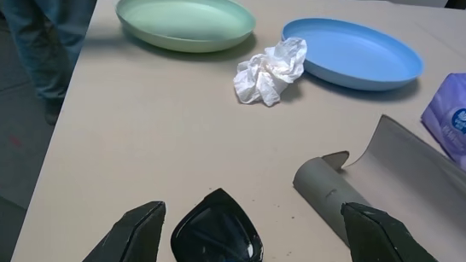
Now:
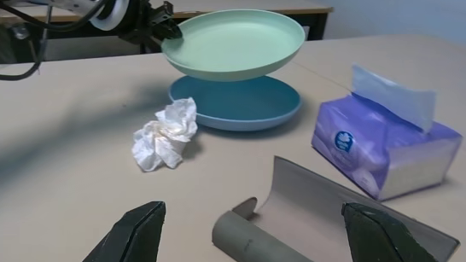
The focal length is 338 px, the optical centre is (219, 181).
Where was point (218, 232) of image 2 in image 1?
[302, 175]
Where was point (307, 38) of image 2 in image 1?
[446, 5]
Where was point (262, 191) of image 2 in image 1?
[357, 148]
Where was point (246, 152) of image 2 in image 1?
[347, 109]
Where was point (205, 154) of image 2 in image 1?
[303, 101]
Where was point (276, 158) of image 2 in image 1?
[383, 117]
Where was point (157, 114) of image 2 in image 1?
[266, 50]
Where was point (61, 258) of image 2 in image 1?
[152, 159]
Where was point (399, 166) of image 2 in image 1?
out of view
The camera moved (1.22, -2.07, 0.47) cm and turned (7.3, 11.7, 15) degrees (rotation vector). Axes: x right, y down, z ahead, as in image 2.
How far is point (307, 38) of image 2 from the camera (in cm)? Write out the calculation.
Match in image 1: (446, 5)
Lens distortion: small
Without the rotation = (446, 5) rotated by (-7.3, -11.7, -15) degrees = (309, 33)
Shift in y = 33 - 38 = -5 px, too small to triangulate
Depth by eye: about 143.6 cm
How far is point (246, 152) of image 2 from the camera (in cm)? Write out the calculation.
Match in image 1: (347, 109)
Lens distortion: small
Without the rotation = (347, 109) rotated by (-7.3, -11.7, -15) degrees = (256, 135)
Shift in y = 135 - 152 = -17 px
Pixels from centre = 135 - 181 = -46 px
Depth = (focal length * move down - pixels from centre * move ahead) / shift = (338 * (-2.07) - (-46) * 0.47) / (-17) = (-699.66 - (-21.62)) / (-17) = -678.04 / (-17) = 39.9 cm
